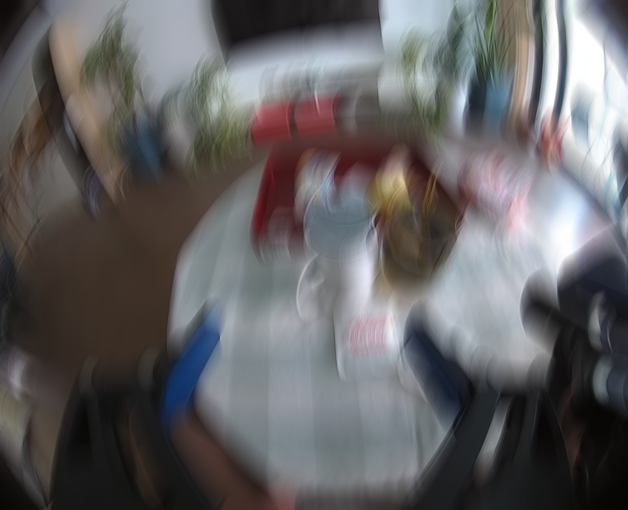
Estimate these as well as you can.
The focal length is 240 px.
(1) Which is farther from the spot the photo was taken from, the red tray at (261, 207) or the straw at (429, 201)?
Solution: red tray
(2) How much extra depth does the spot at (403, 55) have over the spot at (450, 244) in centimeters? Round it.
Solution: 113
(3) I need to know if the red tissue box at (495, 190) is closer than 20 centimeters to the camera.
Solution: No.
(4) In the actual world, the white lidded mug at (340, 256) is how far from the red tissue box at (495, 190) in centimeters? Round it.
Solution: 35
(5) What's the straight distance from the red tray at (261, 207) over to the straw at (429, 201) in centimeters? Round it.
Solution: 30
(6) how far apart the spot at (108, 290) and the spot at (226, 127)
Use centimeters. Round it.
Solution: 145
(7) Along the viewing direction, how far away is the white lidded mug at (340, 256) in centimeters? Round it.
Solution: 24
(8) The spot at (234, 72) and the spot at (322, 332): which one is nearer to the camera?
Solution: spot at (322, 332)
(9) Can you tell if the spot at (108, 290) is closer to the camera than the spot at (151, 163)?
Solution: Yes.
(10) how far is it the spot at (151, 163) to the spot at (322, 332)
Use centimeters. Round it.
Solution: 240
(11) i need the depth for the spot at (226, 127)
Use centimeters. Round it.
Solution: 165
